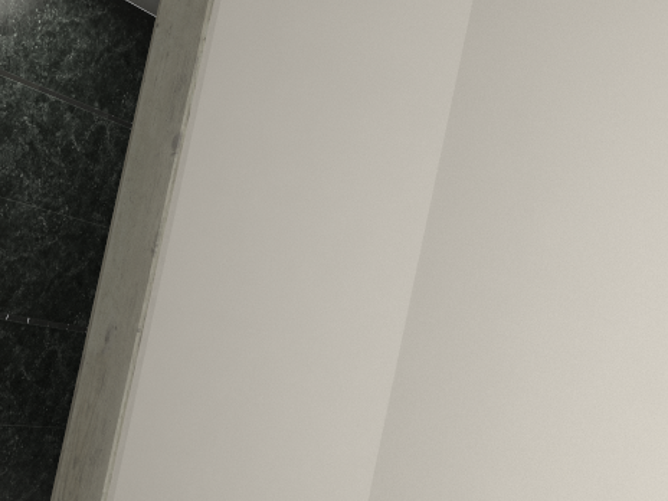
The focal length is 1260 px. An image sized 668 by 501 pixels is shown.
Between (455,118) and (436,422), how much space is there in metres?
0.76

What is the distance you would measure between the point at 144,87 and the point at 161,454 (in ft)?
3.37

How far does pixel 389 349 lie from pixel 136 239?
2.74 ft

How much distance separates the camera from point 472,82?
10.4 feet

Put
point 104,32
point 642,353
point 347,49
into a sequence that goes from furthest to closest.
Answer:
point 104,32
point 347,49
point 642,353

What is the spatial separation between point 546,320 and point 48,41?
4.20 metres

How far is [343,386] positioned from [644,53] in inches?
43.7

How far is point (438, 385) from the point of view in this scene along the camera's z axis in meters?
3.07

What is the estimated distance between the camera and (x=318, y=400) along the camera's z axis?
3.24m

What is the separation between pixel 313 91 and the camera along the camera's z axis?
3396mm

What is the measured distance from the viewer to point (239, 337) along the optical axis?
11.1ft

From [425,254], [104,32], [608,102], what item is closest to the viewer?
[608,102]

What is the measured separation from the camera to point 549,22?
121 inches

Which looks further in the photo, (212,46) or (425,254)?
(212,46)

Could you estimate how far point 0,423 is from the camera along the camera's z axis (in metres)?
6.58

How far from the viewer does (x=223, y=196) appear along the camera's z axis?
3.47m

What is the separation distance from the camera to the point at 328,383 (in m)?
3.23

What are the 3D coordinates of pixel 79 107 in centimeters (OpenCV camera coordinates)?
(-126, -72, 676)

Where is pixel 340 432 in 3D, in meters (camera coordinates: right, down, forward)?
(0.02, 0.46, 3.20)

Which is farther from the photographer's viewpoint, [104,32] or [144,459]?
[104,32]

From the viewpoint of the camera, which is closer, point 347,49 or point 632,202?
point 632,202

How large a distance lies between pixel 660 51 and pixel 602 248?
18.6 inches

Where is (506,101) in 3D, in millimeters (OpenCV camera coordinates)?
(424, -366, 3100)
